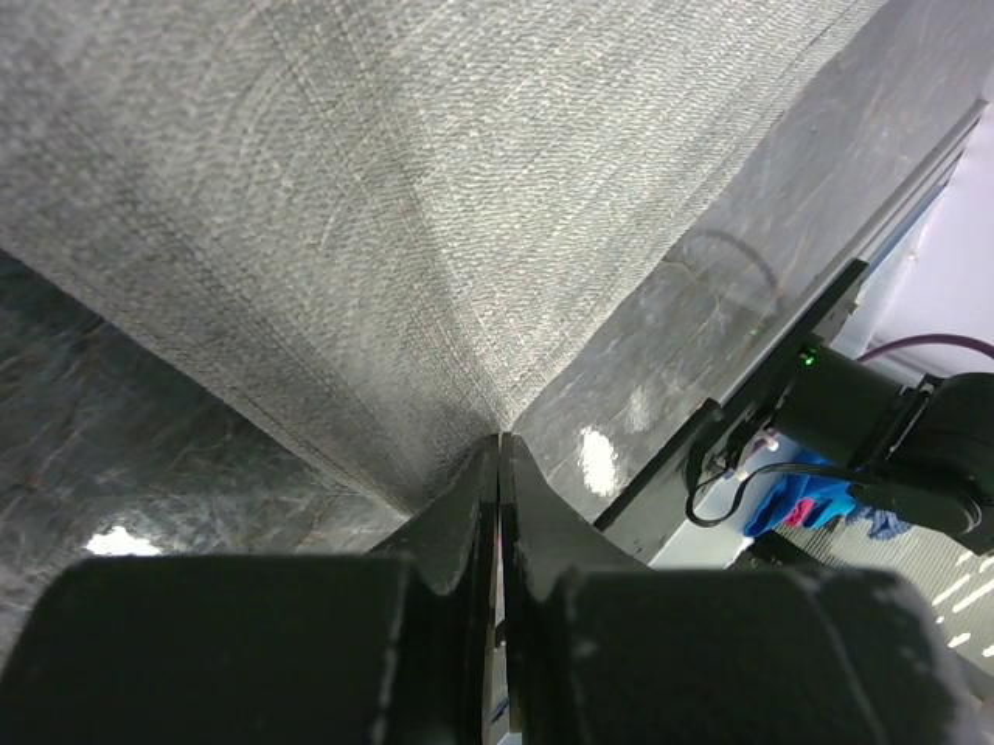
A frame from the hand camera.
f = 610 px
1. Find the distance between the cloth at (367, 213) and the camera.
95 mm.
2. Work out how far left or right the cloth at (367, 213) is from the claw.
20 mm left.
